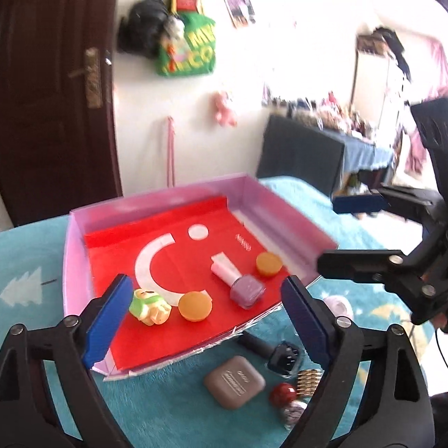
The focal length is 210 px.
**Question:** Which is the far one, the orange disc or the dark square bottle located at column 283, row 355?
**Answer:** The orange disc.

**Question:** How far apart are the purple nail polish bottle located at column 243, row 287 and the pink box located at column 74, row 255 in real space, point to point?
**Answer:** ~214 mm

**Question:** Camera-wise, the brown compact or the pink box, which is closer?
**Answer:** The brown compact sits closer.

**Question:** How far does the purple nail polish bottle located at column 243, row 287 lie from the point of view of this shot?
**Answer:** Somewhere near 242 mm.

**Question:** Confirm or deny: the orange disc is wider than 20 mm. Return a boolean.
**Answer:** true

